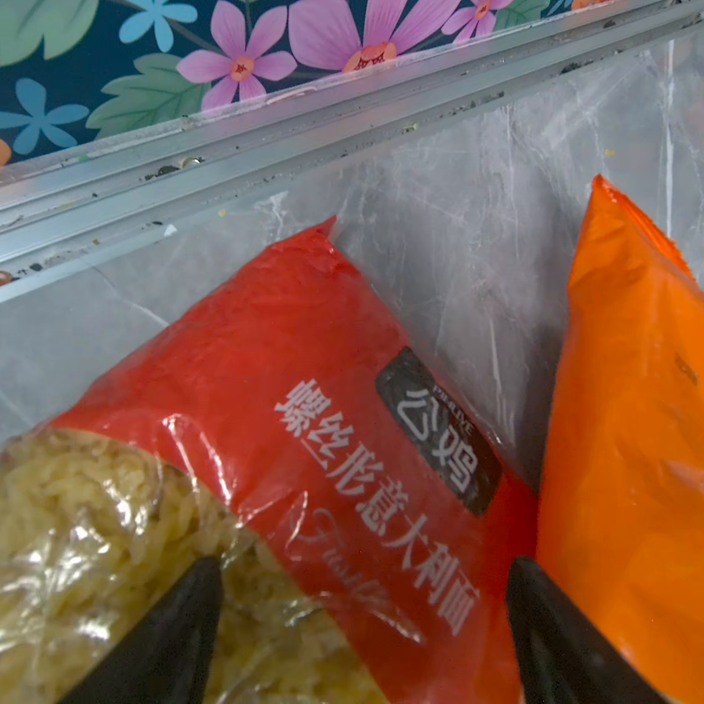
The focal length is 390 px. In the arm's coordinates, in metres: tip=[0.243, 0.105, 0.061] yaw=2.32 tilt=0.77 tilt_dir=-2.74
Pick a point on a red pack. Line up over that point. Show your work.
Red pack: at (284, 394)
Where the gripper would land: (362, 580)
Offset right in the image ≈ -0.021 m
Offset up in the image ≈ 0.042 m
Image right, in the arm's axes = (cos(yaw), sin(yaw)) = (cos(2.32), sin(2.32)) = (-0.681, 0.732)
Image up, in the arm's axes = (-sin(yaw), cos(yaw)) = (-0.732, -0.681)
Move = offset right × image right + offset up × image up = -0.021 × (-0.681, 0.732) + 0.042 × (-0.732, -0.681) = (-0.016, -0.044) m
New position = tip + move = (0.243, 0.105) + (-0.016, -0.044) = (0.227, 0.061) m
Distance to move = √((-0.016)² + (-0.044)²) = 0.047 m
Lined up before moving (within 0.02 m)? 0.047 ≥ 0.02, so no
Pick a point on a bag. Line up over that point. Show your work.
Bag: at (694, 544)
Where the gripper would land: (362, 580)
Offset right in the image ≈ 0.100 m
Offset up in the image ≈ 0.004 m
Image right, in the arm's axes = (cos(yaw), sin(yaw)) = (cos(2.32), sin(2.32)) = (-0.681, 0.732)
Image up, in the arm's axes = (-sin(yaw), cos(yaw)) = (-0.732, -0.681)
Move = offset right × image right + offset up × image up = 0.100 × (-0.681, 0.732) + 0.004 × (-0.732, -0.681) = (-0.071, 0.070) m
New position = tip + move = (0.243, 0.105) + (-0.071, 0.070) = (0.172, 0.175) m
Distance to move = √((-0.071)² + 0.070²) = 0.100 m
Lined up before moving (within 0.02 m)? 0.100 ≥ 0.02, so no
